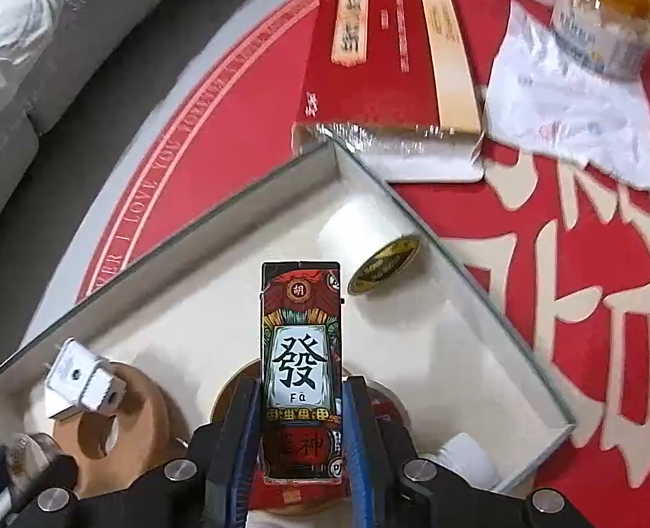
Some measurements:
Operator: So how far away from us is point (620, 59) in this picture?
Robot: 11 inches
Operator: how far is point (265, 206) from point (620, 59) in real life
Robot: 13 inches
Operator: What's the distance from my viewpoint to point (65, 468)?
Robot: 5 inches
